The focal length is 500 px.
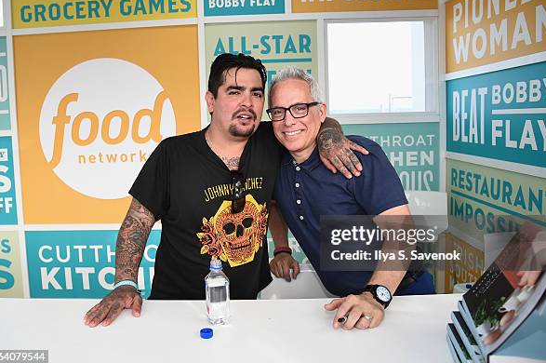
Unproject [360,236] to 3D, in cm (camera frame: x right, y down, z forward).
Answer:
(34, 21, 192)

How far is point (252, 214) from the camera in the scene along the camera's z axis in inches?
80.3

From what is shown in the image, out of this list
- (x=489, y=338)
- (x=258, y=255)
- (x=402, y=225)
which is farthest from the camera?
(x=258, y=255)

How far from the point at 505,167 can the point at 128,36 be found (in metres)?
2.59

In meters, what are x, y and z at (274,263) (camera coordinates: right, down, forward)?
(0.01, 0.34, 2.08)

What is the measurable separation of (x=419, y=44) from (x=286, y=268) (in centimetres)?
222

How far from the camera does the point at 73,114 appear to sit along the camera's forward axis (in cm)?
360

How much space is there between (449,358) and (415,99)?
2.64 m

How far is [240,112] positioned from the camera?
2.06 m

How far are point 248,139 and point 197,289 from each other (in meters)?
0.67

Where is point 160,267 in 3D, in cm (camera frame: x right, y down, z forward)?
(-49, 37, 215)

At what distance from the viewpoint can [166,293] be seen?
6.96 ft

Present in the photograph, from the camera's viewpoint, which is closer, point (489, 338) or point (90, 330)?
point (489, 338)

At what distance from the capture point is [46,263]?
3.74m

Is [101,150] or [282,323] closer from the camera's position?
[282,323]

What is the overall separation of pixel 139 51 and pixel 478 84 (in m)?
2.26

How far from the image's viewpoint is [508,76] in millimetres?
2493

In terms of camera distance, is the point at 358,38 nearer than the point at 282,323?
No

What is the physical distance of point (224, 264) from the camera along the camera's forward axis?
2.04 meters

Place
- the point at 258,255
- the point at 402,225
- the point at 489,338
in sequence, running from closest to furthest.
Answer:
the point at 489,338 < the point at 402,225 < the point at 258,255

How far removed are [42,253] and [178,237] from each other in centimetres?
214

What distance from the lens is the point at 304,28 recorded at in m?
3.43

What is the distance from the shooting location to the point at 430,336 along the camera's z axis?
131 cm
